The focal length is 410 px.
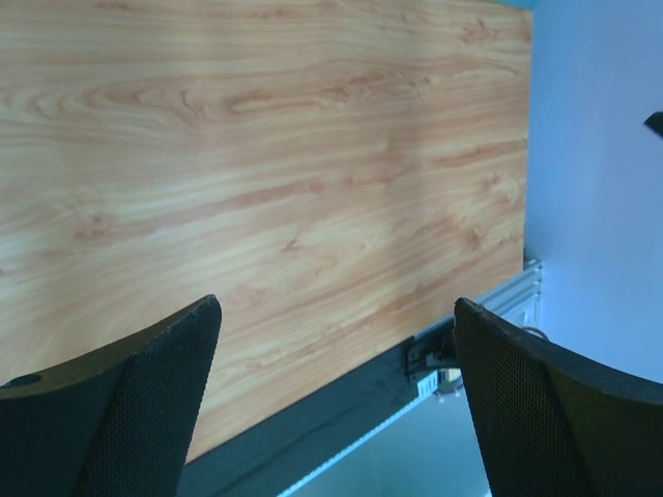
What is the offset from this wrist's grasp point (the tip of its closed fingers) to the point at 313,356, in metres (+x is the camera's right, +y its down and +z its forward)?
(-0.031, 0.115, 0.371)

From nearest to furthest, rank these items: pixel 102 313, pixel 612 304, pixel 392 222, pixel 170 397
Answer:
pixel 170 397 → pixel 102 313 → pixel 392 222 → pixel 612 304

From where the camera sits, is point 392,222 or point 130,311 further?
point 392,222

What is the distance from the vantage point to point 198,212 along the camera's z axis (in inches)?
15.50

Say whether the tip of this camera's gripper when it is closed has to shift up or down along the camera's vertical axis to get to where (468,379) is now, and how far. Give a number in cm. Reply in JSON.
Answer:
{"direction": "down", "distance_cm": 2.1}

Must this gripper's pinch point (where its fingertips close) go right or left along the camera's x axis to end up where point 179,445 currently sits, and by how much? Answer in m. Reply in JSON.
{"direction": "left", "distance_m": 0.043}

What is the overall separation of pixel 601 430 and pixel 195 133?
0.38m

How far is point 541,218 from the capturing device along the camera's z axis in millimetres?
812

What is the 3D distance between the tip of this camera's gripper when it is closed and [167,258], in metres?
0.29

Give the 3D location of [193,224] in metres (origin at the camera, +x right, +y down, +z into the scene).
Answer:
(-0.141, -0.027, 0.392)

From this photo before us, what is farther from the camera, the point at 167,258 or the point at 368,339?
the point at 368,339

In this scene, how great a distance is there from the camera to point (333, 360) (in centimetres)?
54.2

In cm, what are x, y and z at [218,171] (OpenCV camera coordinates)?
(-11.9, -7.9, 39.7)

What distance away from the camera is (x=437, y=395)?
0.70 meters

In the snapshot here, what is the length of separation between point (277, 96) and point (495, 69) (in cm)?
39.4

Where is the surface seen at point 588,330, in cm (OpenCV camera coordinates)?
(50.7, 16.1, 81.0)

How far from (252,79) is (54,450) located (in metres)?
0.39

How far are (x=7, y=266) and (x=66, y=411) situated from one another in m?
0.33

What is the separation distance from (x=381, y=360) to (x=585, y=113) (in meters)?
0.55

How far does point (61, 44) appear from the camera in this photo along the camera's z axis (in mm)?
304

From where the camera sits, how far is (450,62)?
0.56m

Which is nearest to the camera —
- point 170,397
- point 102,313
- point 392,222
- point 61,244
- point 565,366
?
point 565,366

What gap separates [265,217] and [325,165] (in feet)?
0.32

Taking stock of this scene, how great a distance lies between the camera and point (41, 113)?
1.002 feet

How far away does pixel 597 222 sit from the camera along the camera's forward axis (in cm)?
72.9

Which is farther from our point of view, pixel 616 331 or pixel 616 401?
pixel 616 331

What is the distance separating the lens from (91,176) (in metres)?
0.33
